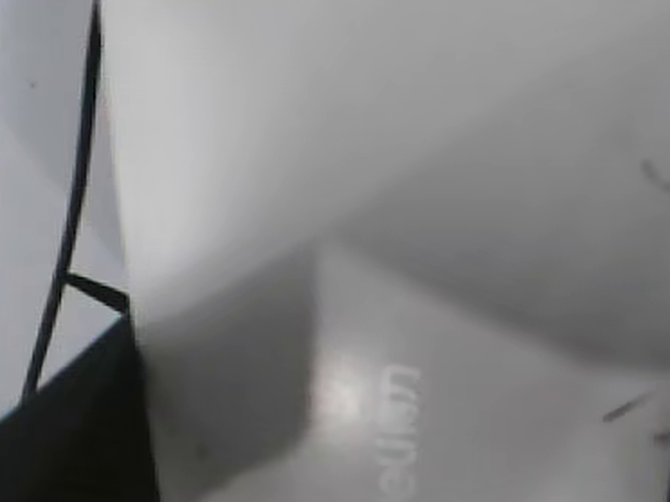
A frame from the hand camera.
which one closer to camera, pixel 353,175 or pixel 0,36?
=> Pixel 353,175
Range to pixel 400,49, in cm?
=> ~8.2 centimeters
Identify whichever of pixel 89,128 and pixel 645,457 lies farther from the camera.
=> Pixel 89,128
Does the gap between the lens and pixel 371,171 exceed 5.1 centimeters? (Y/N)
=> Y
